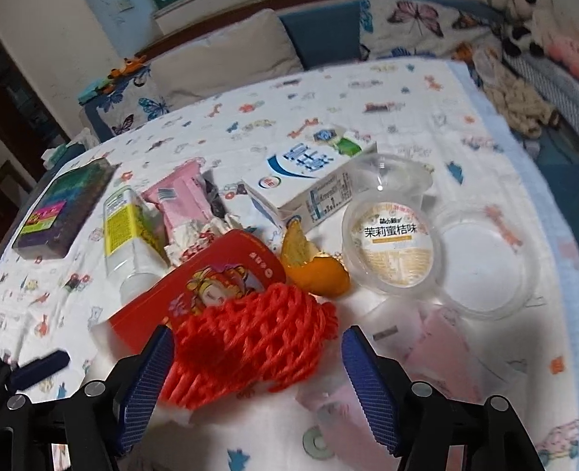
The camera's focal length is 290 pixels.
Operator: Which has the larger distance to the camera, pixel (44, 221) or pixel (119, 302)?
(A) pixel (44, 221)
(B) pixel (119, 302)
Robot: A
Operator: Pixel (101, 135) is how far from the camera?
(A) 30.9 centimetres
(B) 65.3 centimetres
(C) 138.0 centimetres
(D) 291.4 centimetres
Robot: C
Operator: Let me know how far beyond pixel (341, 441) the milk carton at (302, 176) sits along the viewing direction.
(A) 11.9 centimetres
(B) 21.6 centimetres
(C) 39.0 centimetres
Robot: A
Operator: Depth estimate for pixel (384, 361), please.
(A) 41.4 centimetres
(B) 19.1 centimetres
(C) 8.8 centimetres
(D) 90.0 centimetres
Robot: C
